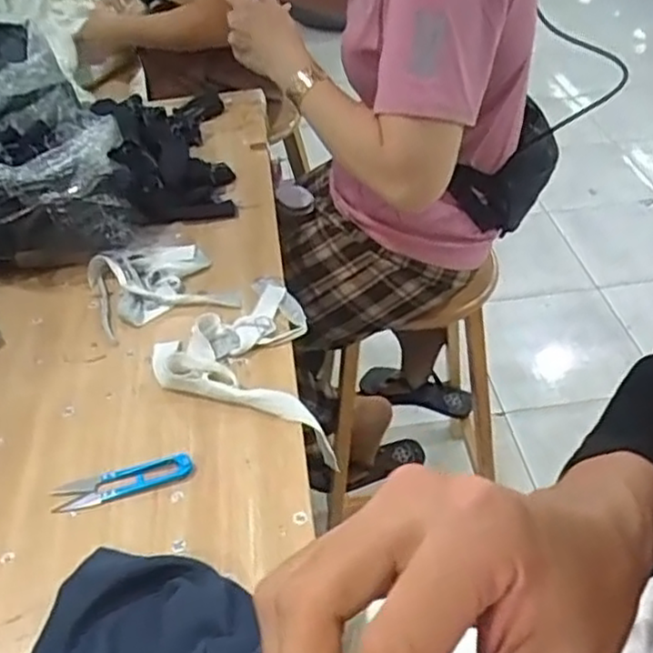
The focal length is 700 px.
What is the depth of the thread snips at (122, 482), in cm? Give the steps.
Edge pixels: (52, 509), (194, 468)
True size ≈ 12.9 cm
Size in pixels = √((194 − 52)² + (509 − 468)²) = 148 px
Distance = focal length × true size ÷ size in pixels = 700 × 12.9 ÷ 148 = 61.0 cm
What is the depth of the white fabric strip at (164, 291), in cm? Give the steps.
Edge pixels: (105, 330), (238, 294)
True size ≈ 16.1 cm
Size in pixels = √((238 − 105)² + (330 − 294)²) = 138 px
Distance = focal length × true size ÷ size in pixels = 700 × 16.1 ÷ 138 = 81.7 cm
